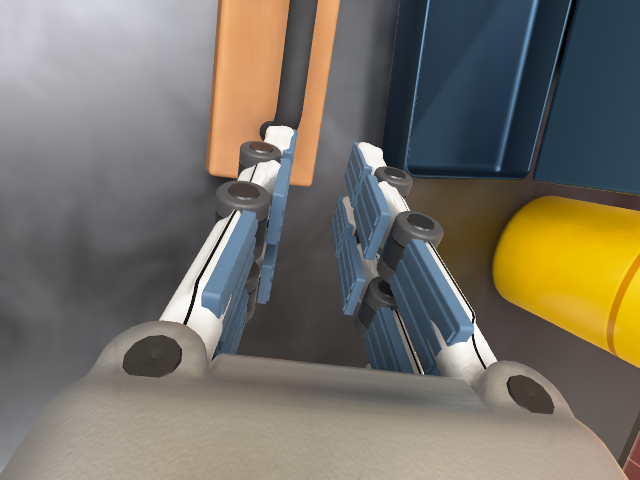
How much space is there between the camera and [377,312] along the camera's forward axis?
4.37 inches

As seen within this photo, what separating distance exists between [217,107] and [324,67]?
0.06 metres

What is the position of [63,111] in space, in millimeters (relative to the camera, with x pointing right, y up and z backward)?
(-121, 61, -159)

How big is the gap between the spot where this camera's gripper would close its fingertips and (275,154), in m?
0.04

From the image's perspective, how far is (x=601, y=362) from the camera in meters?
0.48

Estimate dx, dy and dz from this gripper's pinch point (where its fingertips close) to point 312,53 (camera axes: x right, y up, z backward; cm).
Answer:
(-0.2, 8.3, -3.2)

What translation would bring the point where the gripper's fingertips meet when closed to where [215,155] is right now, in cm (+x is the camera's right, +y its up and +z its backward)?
(-5.3, 2.8, -2.7)

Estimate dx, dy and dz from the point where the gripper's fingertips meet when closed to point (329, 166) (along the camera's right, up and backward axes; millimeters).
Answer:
(8, 32, -75)

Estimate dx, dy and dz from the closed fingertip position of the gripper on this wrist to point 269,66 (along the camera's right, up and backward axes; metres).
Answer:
(-0.024, 0.073, -0.025)

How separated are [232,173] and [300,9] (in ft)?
0.27

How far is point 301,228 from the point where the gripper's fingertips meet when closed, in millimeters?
81

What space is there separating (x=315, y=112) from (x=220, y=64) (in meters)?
0.05

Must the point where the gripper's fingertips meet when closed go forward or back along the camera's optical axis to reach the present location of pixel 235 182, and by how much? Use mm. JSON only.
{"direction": "back", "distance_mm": 51}

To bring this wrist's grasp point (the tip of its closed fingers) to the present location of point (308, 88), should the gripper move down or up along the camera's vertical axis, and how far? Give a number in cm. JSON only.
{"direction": "up", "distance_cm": 6.7}

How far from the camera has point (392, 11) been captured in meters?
0.21

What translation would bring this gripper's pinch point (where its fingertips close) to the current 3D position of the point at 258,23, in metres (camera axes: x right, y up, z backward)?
(-0.028, 0.090, -0.017)

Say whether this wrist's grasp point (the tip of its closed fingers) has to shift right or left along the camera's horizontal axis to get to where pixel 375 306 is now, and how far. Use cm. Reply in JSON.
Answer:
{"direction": "right", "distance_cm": 2.0}

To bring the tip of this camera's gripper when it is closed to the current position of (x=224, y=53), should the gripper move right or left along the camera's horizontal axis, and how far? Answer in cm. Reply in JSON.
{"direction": "left", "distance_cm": 4.4}

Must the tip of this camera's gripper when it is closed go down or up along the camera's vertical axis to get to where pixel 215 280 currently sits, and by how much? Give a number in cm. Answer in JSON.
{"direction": "down", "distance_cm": 2.4}

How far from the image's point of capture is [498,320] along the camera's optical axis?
351 mm
